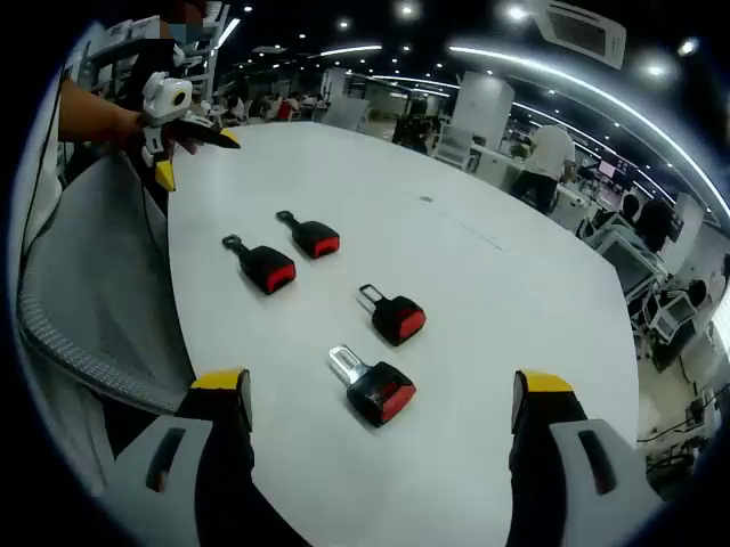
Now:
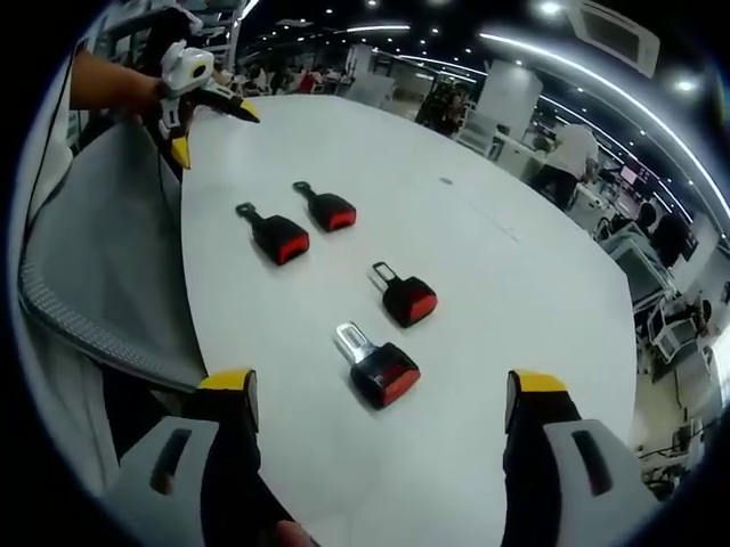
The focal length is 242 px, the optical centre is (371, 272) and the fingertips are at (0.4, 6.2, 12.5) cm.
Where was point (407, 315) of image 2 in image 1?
[397, 333]
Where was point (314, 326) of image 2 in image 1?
[306, 352]
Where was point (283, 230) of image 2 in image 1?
[269, 260]
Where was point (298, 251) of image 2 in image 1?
[285, 280]
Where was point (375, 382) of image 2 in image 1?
[372, 400]
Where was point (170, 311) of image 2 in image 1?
[163, 345]
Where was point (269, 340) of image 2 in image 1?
[264, 367]
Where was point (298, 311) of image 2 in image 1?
[290, 338]
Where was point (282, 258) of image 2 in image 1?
[270, 287]
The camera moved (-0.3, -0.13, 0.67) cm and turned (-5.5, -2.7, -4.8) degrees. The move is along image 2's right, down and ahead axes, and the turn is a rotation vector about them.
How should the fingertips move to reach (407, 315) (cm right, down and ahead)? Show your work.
In image 1: (397, 333)
Lens distortion: small
Corrected for the turn = (397, 333) rotated by (5.5, 2.7, 4.8) degrees = (404, 311)
Parallax in y = 311 - 315 = -4 px, too small to triangulate
Estimated depth ≈ 26.6 cm
Right of the camera = (x - centre x) * depth / focal length = (407 - 371) * 26.6 / 242 = 4.0 cm
Down from the camera = (y - centre y) * depth / focal length = (315 - 272) * 26.6 / 242 = 4.7 cm
Offset = (right, down, depth) - fingertips = (4.0, 4.7, 26.6) - (0.4, 6.2, 12.5) = (3.6, -1.5, 14.1) cm
Between the fingers? no
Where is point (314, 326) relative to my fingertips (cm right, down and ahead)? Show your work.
In image 1: (306, 352)
Lens distortion: small
Corrected for the turn = (306, 352) rotated by (5.5, 2.7, 4.8) degrees = (314, 321)
Parallax in y = 321 - 326 = -5 px, too small to triangulate
Estimated depth ≈ 25.1 cm
Right of the camera ≈ -6.1 cm
Down from the camera ≈ 5.8 cm
Offset = (right, down, depth) - fingertips = (-6.1, 5.8, 25.1) - (0.4, 6.2, 12.5) = (-6.5, -0.4, 12.6) cm
Between the fingers? no
